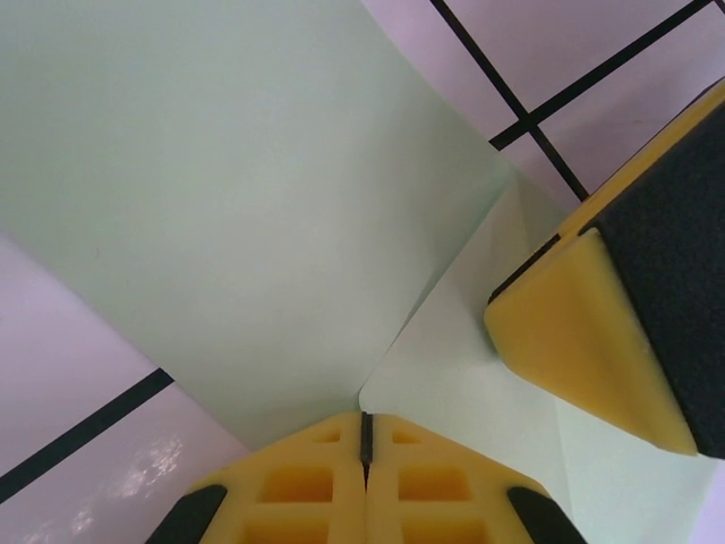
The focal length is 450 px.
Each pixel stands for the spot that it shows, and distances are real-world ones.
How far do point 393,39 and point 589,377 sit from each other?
0.097 meters

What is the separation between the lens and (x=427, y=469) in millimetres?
70

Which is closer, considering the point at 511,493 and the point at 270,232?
the point at 511,493

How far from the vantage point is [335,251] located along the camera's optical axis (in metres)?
0.104

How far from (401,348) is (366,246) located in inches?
0.99

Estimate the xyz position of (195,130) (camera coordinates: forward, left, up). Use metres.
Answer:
(0.102, 0.038, 0.033)

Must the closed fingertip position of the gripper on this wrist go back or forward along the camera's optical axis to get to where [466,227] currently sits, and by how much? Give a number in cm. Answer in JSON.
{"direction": "forward", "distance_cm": 2.0}

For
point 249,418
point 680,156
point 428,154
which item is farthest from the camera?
point 428,154

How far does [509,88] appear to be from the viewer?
0.414ft

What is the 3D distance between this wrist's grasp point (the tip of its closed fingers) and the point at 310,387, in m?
0.016

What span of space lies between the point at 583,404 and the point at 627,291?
0.085ft

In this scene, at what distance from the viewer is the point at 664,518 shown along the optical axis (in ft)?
0.368

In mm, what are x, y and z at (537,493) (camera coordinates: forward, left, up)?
(62, -25, -30)

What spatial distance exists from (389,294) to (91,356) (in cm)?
6.4

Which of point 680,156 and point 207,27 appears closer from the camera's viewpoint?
point 680,156

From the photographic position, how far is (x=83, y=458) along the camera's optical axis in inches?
3.31

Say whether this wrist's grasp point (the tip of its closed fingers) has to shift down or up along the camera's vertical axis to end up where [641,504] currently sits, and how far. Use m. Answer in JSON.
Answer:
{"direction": "down", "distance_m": 0.024}

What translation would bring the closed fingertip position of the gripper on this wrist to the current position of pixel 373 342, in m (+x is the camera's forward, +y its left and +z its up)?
(0.009, -0.002, 0.019)

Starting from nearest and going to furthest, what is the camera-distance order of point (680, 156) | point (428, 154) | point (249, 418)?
point (680, 156)
point (249, 418)
point (428, 154)

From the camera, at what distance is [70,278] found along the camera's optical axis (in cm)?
9.0

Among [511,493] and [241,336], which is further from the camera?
[241,336]

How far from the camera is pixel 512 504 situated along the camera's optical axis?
0.193 feet

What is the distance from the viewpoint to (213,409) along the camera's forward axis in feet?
0.300

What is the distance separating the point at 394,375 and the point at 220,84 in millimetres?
79

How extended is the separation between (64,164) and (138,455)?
0.062 metres

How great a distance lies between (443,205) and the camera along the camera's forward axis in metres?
0.114

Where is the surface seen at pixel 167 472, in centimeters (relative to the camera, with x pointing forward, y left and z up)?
(8.7, 3.8, -3.9)
